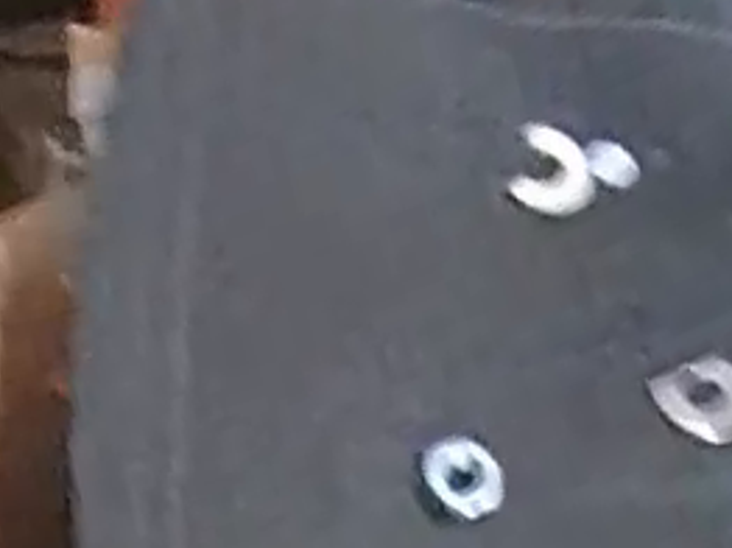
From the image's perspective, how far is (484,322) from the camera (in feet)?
1.059

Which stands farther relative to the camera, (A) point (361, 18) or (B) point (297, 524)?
(A) point (361, 18)

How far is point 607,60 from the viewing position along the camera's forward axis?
1.168 ft

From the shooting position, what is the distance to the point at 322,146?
13.07 inches

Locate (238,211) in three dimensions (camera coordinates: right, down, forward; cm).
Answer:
(-2.5, -1.3, 32.6)

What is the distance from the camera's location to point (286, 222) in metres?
0.325

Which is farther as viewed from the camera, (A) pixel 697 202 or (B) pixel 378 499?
(A) pixel 697 202

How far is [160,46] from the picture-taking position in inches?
13.30

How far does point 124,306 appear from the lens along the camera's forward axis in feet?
1.035

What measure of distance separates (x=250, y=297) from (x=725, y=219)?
9.9 cm

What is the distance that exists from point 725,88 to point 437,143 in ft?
0.208

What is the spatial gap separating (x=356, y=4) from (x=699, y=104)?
76 millimetres

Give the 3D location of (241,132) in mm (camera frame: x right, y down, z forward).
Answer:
(-25, -29, 330)

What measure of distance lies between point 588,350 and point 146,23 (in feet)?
0.370

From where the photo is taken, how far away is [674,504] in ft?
1.018

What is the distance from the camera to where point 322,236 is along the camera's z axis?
32.5cm

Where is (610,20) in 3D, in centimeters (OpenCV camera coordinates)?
(5.3, -5.5, 35.8)

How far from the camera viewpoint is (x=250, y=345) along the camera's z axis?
12.37 inches

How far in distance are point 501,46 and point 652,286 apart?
0.062m

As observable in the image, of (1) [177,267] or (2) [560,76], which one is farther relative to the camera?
(2) [560,76]

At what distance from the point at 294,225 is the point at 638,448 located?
0.079 metres
